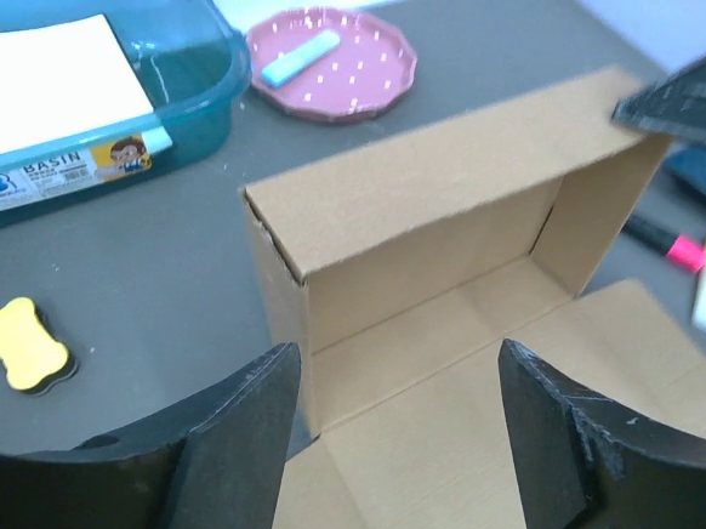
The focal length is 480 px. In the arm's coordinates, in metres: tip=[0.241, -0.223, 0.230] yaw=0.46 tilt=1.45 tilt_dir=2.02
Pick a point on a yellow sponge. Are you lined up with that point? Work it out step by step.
Yellow sponge: at (36, 360)
Going straight down, the gripper lands at: (362, 487)
Offset right in the picture ≈ -0.231 m
Offset up in the picture ≈ 0.071 m
Picture right, in the arm's axes = (cos(yaw), sin(yaw)) = (cos(0.46), sin(0.46)) = (0.896, 0.444)
Picture up, in the arm's axes = (-sin(yaw), cos(yaw)) = (-0.444, 0.896)
Move = offset right × picture right + offset up × picture up = -0.231 × (0.896, 0.444) + 0.071 × (-0.444, 0.896) = (-0.239, -0.039) m
Goal = tip + move = (0.241, -0.223) + (-0.239, -0.039) = (0.002, -0.262) m
Distance to move = √((-0.239)² + (-0.039)²) = 0.242 m
Lined up (within 0.02 m)? 0.242 ≥ 0.02, so no
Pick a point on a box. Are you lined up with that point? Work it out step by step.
Box: at (438, 242)
Going straight down, the gripper lands at: (362, 487)
Offset right in the picture ≈ 0.043 m
Offset up in the picture ≈ 0.150 m
Picture right, in the arm's axes = (cos(yaw), sin(yaw)) = (cos(0.46), sin(0.46)) = (0.896, 0.444)
Picture up, in the arm's axes = (-sin(yaw), cos(yaw)) = (-0.444, 0.896)
Move = offset right × picture right + offset up × picture up = 0.043 × (0.896, 0.444) + 0.150 × (-0.444, 0.896) = (-0.028, 0.153) m
Goal = tip + move = (0.241, -0.223) + (-0.028, 0.153) = (0.213, -0.070) m
Distance to move = √((-0.028)² + 0.153²) = 0.156 m
Lined up (within 0.02 m)? 0.156 ≥ 0.02, so no
